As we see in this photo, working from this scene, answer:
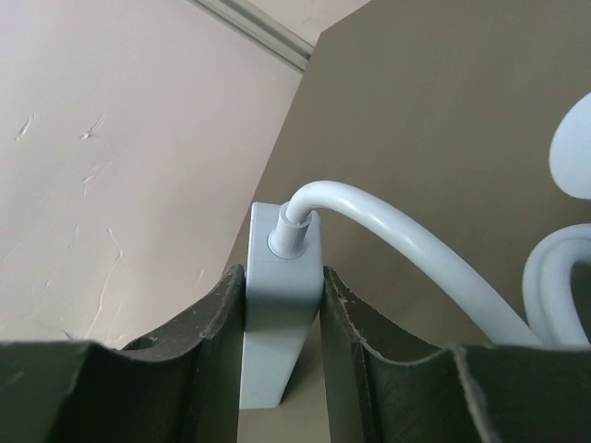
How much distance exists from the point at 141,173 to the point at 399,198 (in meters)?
0.345

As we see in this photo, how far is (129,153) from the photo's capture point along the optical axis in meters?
0.441

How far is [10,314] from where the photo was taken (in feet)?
1.366

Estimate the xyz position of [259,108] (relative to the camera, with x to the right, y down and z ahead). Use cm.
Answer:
(-4.8, -15.8, 49.3)

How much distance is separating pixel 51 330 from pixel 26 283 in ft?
0.214

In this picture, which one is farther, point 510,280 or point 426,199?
point 426,199

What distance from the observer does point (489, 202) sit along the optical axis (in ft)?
0.554

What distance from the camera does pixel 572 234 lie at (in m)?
0.123

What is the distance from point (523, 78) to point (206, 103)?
0.377 metres

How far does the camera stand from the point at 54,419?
0.032m

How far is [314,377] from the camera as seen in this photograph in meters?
0.227

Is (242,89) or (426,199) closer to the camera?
(426,199)

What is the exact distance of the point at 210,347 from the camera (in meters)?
0.075

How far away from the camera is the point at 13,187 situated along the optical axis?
1.309 feet

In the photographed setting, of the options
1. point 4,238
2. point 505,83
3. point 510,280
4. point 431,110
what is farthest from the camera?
point 4,238

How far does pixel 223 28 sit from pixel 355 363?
48.6 cm

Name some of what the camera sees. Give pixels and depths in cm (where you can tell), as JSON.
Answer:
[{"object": "thick white cable", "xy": [406, 250]}, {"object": "pale blue plug", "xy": [278, 315], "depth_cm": 13.4}]

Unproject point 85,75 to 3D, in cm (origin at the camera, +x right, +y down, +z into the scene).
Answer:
(-24.0, -17.1, 40.9)
